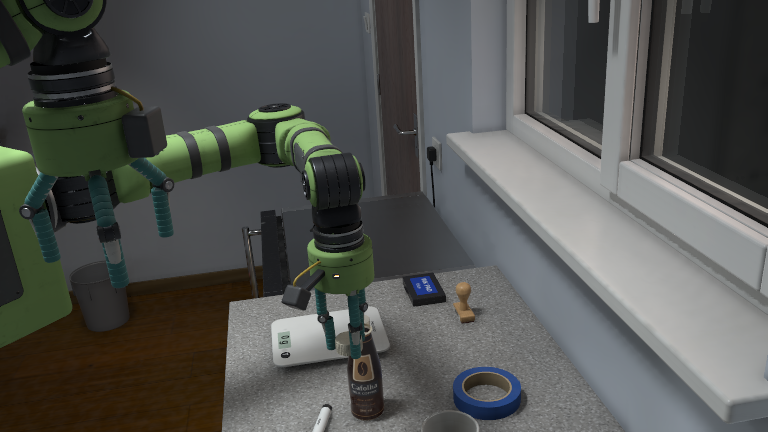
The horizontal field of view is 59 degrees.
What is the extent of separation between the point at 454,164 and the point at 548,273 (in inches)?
25.69

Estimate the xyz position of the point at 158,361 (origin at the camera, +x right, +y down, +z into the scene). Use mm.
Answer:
(-978, 631, 2970)

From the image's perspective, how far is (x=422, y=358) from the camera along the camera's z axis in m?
1.27

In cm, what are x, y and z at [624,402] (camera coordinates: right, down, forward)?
(37.0, 28.7, 105.3)

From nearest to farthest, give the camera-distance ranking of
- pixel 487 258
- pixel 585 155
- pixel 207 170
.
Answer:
pixel 207 170
pixel 585 155
pixel 487 258

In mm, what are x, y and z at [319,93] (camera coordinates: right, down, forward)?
(-316, -601, 3357)

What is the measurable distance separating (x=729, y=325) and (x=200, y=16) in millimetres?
2829

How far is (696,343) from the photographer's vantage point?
2.598 ft

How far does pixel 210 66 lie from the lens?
3220mm

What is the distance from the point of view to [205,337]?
3130 millimetres

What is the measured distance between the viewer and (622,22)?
1.04 meters

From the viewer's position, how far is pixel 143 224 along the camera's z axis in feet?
11.27

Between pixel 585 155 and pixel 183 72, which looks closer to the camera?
pixel 585 155

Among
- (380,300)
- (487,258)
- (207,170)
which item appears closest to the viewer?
(207,170)

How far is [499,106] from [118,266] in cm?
126.2

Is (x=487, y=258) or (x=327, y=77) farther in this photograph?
(x=327, y=77)

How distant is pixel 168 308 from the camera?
340.8 cm

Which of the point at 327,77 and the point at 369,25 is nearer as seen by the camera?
the point at 369,25

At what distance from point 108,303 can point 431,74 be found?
79.46 inches

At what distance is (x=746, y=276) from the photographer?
83.0 centimetres

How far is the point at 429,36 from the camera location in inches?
78.35

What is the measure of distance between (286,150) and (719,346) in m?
0.62

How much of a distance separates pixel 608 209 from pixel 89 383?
2425 millimetres
